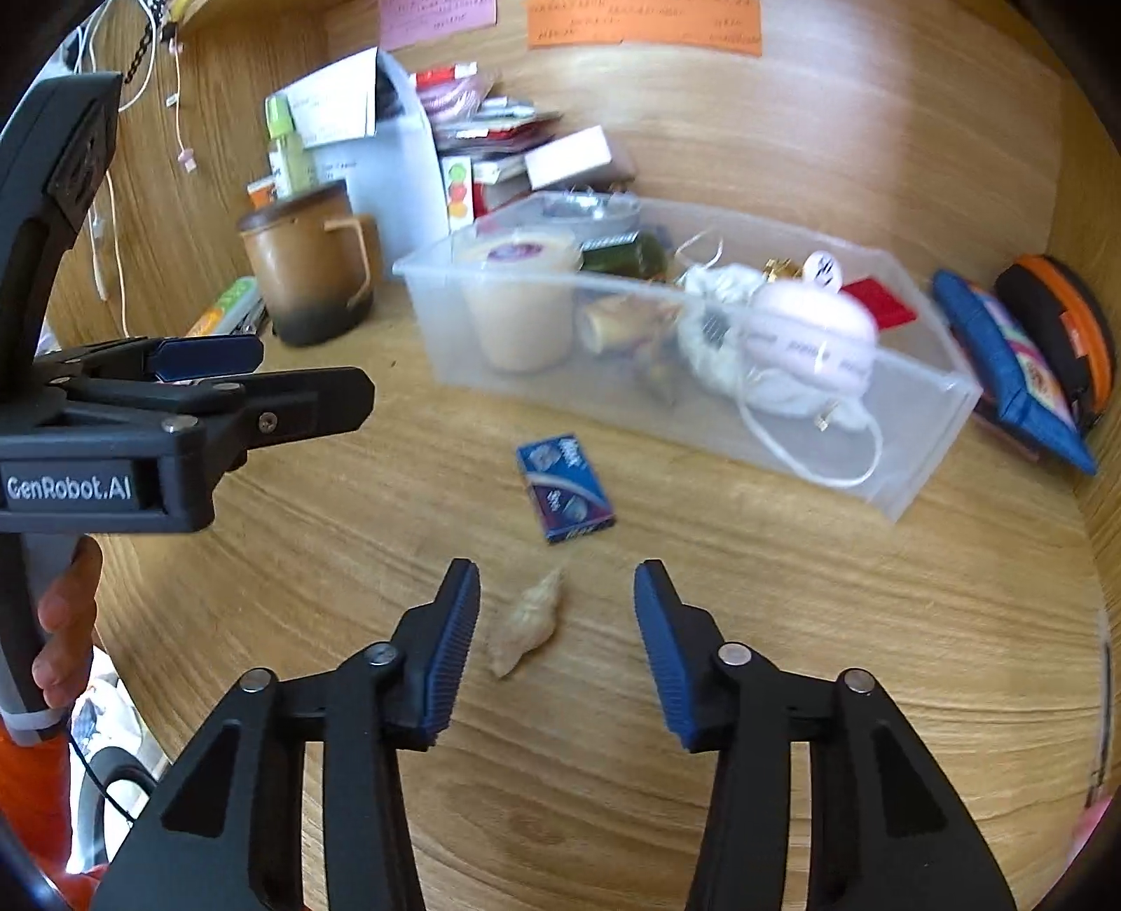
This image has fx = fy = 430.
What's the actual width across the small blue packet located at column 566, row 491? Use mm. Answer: 28
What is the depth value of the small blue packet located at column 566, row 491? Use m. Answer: 0.169
